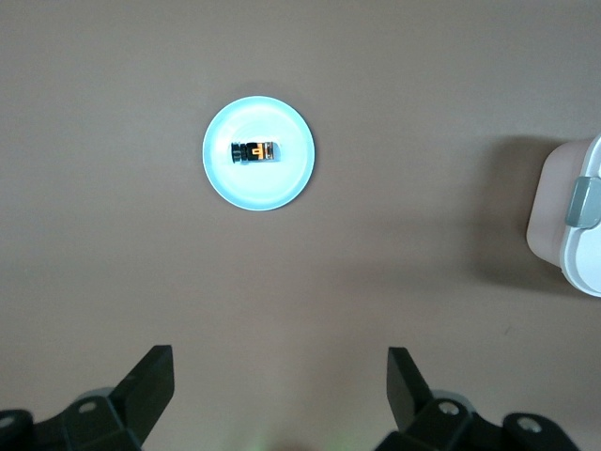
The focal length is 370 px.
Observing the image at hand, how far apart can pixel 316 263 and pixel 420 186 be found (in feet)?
0.721

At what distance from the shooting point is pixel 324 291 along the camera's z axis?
64.9cm

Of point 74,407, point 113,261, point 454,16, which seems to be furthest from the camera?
point 113,261

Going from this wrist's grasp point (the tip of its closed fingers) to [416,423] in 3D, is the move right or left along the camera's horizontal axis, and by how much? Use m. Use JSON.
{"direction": "right", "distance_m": 0.041}

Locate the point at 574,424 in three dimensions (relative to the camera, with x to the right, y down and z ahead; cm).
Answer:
(50.3, 36.2, 67.3)

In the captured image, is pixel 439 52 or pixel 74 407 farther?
pixel 439 52

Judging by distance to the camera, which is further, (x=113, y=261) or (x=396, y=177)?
(x=113, y=261)

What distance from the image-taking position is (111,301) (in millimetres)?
665

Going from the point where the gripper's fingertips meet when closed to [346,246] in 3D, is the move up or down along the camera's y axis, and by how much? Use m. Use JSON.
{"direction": "up", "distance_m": 0.032}

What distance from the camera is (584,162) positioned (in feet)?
1.525

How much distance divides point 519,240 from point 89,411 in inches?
26.68

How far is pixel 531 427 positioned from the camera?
3.72 inches

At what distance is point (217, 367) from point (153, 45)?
22.58 inches

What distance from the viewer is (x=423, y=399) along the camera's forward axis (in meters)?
0.115

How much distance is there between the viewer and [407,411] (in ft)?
0.403

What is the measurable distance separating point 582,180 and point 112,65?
2.356 feet

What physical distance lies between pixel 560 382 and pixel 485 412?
0.143 metres

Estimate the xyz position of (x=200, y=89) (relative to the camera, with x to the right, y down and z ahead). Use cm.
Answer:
(-17.1, -23.2, 60.1)

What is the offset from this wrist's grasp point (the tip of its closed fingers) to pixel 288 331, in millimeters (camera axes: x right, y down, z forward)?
(-16, 123, 498)

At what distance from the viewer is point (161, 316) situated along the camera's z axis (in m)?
0.666

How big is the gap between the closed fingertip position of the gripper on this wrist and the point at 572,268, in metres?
0.480

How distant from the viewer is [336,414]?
0.686 m

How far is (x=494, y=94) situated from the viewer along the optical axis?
0.587m

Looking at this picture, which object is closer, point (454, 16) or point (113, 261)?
point (454, 16)

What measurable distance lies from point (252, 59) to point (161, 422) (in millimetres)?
689

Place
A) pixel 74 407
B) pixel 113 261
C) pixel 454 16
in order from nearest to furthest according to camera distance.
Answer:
pixel 74 407, pixel 454 16, pixel 113 261

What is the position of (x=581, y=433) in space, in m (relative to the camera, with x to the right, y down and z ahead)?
(0.518, 0.380, 0.675)
